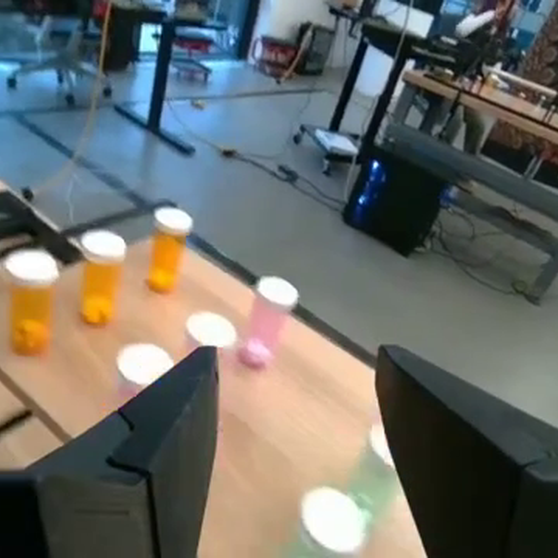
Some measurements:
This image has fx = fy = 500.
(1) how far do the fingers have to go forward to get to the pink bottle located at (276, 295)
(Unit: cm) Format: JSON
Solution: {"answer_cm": 19.9}
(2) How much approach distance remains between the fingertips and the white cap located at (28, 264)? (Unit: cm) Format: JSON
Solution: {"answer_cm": 16.6}
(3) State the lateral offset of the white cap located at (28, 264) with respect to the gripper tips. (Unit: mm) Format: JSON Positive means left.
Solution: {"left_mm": 138}
